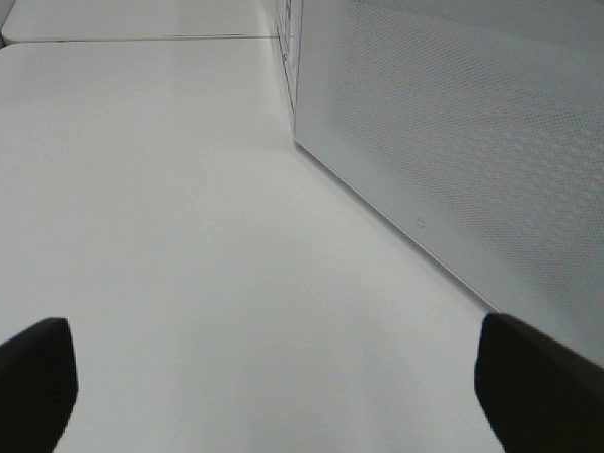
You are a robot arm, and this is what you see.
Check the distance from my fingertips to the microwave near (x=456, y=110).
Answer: 26.5 centimeters away.
